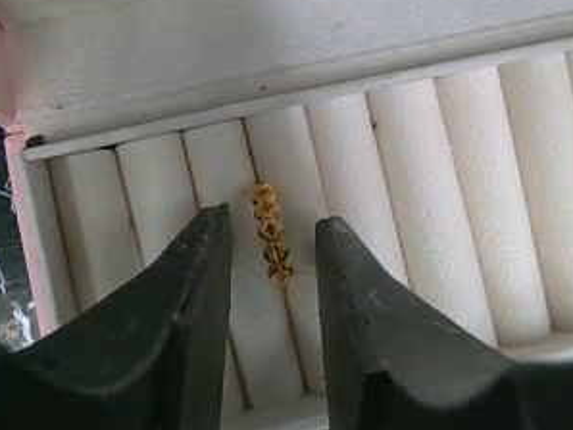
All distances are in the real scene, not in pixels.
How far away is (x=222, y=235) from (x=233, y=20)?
41 millimetres

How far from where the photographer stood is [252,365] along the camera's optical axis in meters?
0.16

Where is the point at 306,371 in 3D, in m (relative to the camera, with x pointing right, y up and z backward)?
(0.004, -0.032, -0.158)

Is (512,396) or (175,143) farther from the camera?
(175,143)

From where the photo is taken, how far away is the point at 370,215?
6.16 inches

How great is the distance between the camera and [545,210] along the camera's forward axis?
16.0cm

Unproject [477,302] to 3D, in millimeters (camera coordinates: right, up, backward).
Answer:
(40, -18, -159)

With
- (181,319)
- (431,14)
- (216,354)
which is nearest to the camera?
(181,319)

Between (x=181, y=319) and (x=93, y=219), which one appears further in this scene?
(x=93, y=219)

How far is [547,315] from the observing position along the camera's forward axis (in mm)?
162

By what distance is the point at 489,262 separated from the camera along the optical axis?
6.30 inches

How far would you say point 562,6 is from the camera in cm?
14.2

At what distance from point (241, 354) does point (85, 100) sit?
60 millimetres

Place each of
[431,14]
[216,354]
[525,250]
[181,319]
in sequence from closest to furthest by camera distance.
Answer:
[181,319]
[216,354]
[431,14]
[525,250]

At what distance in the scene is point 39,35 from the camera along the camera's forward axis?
134 mm

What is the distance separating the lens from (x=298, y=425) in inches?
5.90

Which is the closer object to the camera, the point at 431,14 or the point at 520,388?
the point at 520,388

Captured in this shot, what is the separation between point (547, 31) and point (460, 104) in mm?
23

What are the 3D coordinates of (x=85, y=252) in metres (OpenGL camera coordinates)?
(-0.039, -0.007, -0.148)

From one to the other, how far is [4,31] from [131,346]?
78 millimetres

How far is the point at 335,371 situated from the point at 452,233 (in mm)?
55

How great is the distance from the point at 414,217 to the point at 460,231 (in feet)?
0.03

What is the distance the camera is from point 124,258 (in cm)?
15.1
